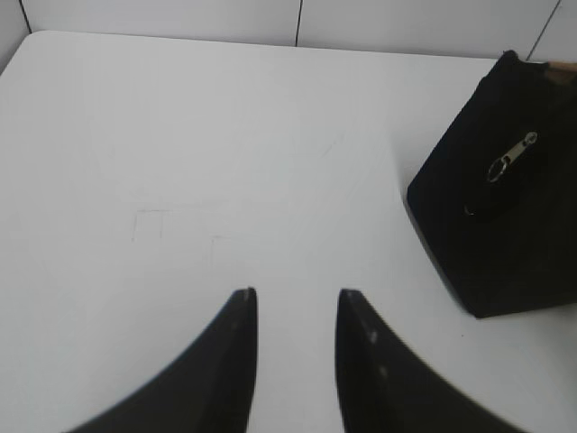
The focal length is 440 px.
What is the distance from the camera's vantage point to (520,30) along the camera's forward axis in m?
0.661

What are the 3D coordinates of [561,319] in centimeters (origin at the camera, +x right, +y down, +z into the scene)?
(21.8, 9.4, 36.1)

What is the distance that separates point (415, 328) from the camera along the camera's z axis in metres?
0.341

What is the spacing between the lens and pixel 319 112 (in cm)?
53.7

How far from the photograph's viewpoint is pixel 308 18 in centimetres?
63.7

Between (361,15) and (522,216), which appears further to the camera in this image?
(361,15)

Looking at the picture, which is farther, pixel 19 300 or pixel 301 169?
pixel 301 169

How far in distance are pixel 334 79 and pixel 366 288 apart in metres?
0.329

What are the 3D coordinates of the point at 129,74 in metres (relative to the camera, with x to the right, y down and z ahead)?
(-0.202, -0.162, 0.557)

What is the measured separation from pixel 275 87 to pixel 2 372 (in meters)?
0.413

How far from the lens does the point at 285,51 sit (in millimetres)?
634

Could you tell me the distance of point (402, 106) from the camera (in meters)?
0.563

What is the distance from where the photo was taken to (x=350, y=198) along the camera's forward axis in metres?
0.435

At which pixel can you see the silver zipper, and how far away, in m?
(510,157), 0.310 m

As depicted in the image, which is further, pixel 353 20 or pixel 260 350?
pixel 353 20

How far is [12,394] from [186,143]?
27.3cm

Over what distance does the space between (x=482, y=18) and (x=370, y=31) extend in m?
0.160

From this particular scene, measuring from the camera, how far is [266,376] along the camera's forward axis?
305 mm
